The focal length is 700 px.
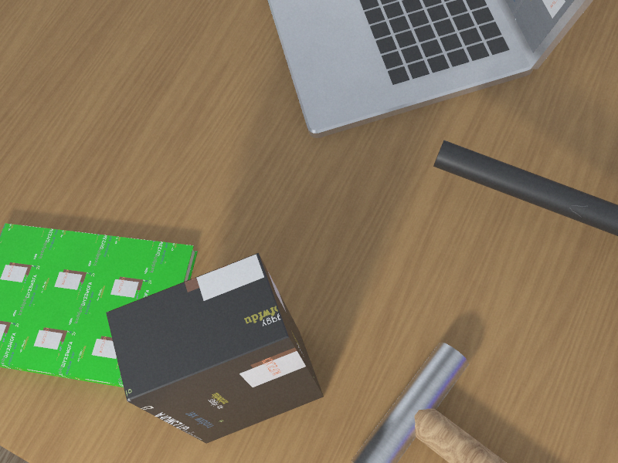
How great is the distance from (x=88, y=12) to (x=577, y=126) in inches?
20.18

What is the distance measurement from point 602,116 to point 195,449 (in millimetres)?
442

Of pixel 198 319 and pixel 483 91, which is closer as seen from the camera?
pixel 198 319

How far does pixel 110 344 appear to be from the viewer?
56.8 cm

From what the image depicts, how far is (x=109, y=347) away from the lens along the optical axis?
1.860 feet

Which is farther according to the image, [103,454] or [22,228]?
[22,228]

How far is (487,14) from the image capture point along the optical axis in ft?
2.152

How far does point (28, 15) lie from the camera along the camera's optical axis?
2.487 feet

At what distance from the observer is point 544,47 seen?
60.7 cm

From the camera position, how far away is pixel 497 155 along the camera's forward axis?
0.606 metres

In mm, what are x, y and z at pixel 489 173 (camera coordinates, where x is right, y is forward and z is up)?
(137, 526, 44)

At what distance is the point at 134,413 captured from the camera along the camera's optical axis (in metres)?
0.555

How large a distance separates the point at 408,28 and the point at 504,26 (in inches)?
3.51

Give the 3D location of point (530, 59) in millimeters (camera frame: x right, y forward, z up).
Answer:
(199, 626, 155)

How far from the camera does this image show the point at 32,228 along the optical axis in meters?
0.626

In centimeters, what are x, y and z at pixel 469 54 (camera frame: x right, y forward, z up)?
(14.8, 64.1, 16.3)

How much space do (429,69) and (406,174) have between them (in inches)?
4.15

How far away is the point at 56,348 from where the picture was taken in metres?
0.573

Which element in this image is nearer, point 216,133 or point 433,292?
point 433,292

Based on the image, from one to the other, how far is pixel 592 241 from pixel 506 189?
0.094 m

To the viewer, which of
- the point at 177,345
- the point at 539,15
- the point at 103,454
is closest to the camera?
the point at 177,345

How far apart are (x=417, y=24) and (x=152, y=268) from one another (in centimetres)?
33.7

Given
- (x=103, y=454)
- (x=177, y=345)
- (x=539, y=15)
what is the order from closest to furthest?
(x=177, y=345), (x=103, y=454), (x=539, y=15)
